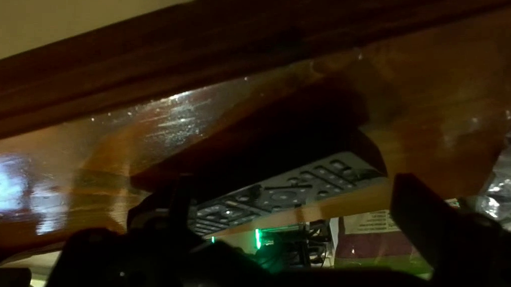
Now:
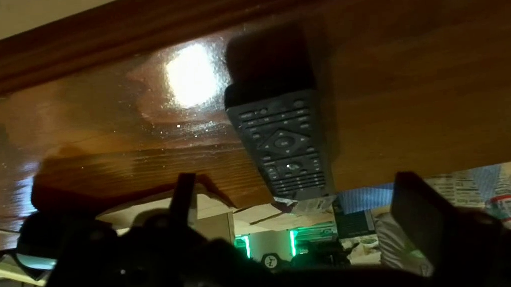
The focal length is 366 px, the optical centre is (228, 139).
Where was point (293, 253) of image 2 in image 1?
[258, 246]
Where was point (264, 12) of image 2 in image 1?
[82, 109]
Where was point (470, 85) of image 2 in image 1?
hidden
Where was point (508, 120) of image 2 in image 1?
hidden
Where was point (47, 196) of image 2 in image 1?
out of view
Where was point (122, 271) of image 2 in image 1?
on the gripper
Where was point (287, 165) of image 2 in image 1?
hidden
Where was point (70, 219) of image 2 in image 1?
out of view
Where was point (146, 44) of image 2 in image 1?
out of view
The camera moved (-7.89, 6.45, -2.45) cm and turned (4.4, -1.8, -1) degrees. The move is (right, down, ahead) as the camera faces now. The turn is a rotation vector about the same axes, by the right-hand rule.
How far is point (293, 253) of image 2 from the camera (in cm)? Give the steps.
Match in image 1: (258, 246)
Lens distortion: small
Without the rotation = (258, 246) rotated by (-4.4, 1.8, 1) degrees = (268, 278)
Disparity in x = 268 - 293 = -25 px
Pixels from centre = 268 - 228 = 40 px
Depth = (focal length * move right - pixels from centre * move ahead) / disparity = (366 * (-7.89) - 40 * (-2.45)) / (-25) = (-2887.74 - (-98)) / (-25) = -2789.74 / (-25) = 111.6 cm
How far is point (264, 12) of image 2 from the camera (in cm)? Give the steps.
Match in image 1: (82, 109)
Lens distortion: small
Without the rotation = (82, 109) rotated by (-4.4, 1.8, 1) degrees = (96, 135)
Disparity in x = 96 - 264 = -168 px
Pixels from centre = 96 - 228 = -132 px
Depth = (focal length * move right - pixels from centre * move ahead) / disparity = (366 * (-7.89) - (-132) * (-2.45)) / (-168) = (-2887.74 - 323.4) / (-168) = -3211.14 / (-168) = 19.1 cm
